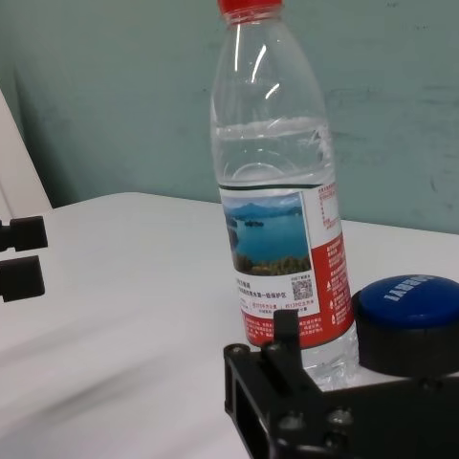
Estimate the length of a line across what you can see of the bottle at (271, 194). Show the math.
True size ≈ 5.9 cm
Endpoints: (222, 201), (335, 187)
Size in the image = sqrt((335 - 222)^2 + (201 - 187)^2) = 114 px
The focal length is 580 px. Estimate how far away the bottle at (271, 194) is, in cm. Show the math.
Distance from the camera = focal length * true size / size in the image = 580 * 5.9 / 114 = 30.0 cm
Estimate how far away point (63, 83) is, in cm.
111.3
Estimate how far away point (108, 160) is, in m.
1.078
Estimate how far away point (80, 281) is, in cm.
58.6
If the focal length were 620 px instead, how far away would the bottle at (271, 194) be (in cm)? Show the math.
Distance from the camera = focal length * true size / size in the image = 620 * 5.9 / 114 = 32.1 cm
